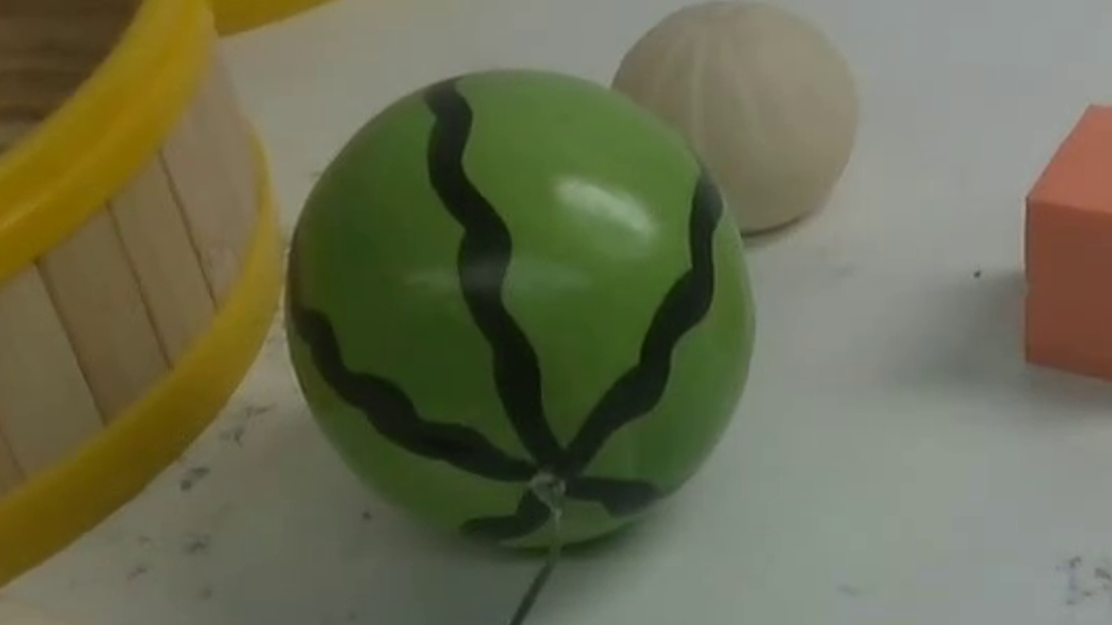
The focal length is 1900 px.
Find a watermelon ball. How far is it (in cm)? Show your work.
Pixel: (515, 300)
Opposite edges: (392, 106), (645, 512)
Apparent span = sqrt((645 - 392)**2 + (512 - 106)**2) = 478 px
Physical span ~ 7.1 cm
Distance = focal length * physical span / apparent span = 1900 * 7.1 / 478 = 28.2 cm
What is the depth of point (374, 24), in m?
0.48
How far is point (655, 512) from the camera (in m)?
0.32
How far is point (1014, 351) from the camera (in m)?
0.35
